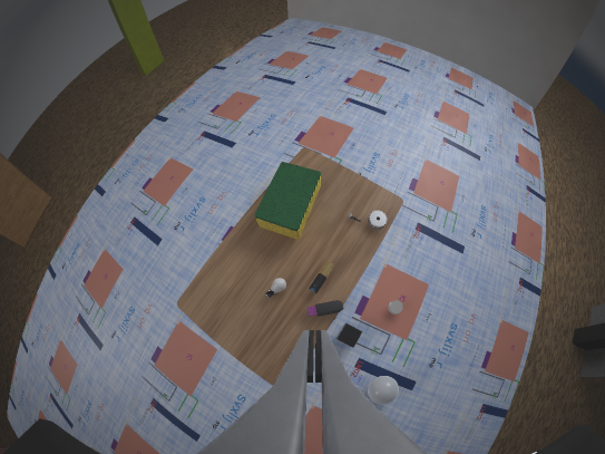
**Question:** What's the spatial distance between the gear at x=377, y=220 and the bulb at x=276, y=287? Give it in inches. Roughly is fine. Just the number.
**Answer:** 7

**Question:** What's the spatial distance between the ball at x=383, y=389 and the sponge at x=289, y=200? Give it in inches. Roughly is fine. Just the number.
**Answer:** 12

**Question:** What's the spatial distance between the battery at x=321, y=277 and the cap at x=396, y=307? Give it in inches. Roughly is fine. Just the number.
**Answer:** 5

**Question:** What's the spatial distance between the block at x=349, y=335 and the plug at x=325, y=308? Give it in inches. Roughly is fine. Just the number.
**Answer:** 2

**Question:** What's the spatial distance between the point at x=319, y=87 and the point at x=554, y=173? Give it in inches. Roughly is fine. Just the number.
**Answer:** 75

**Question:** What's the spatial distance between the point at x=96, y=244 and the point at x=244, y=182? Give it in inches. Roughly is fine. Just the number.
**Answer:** 14

